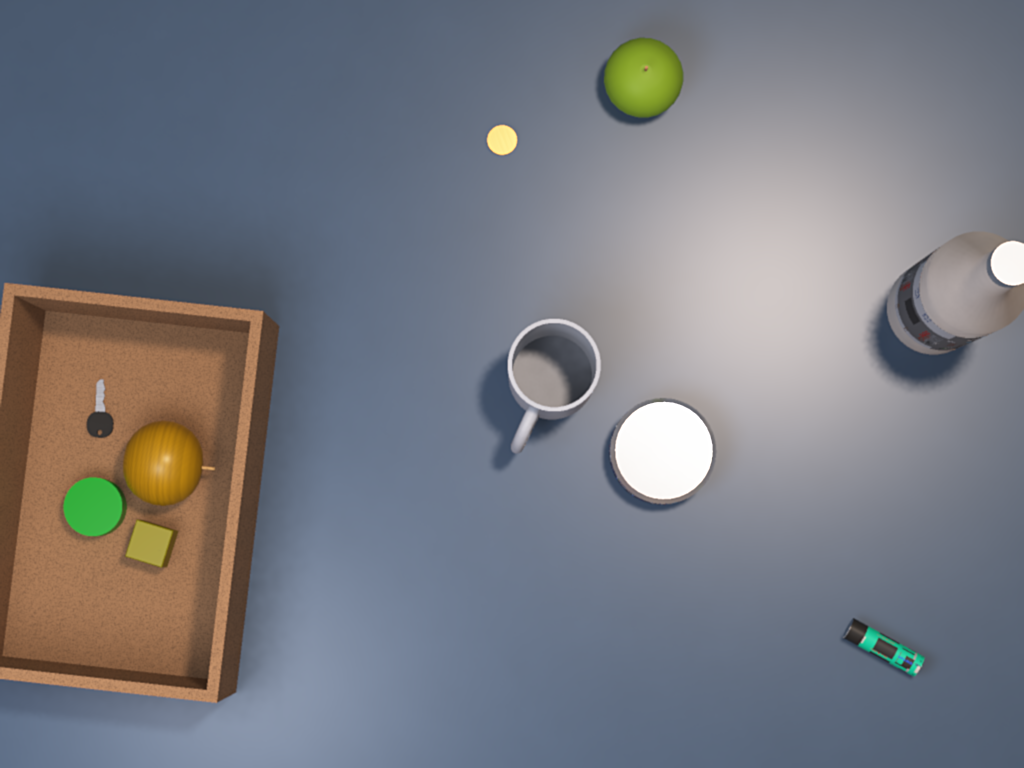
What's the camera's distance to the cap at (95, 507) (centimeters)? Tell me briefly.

The camera is 183 centimetres from the cap at (95, 507).

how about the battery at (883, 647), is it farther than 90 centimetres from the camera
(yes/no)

Yes.

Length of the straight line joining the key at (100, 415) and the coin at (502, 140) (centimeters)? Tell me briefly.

approx 40 centimetres

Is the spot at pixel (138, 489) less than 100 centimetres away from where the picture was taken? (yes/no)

No.

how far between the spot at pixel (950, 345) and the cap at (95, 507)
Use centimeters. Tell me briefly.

About 69 centimetres.

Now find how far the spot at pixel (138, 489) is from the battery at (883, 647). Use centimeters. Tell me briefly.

Approximately 61 centimetres.

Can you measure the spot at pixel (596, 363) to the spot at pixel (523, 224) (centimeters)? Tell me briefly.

They're about 18 centimetres apart.

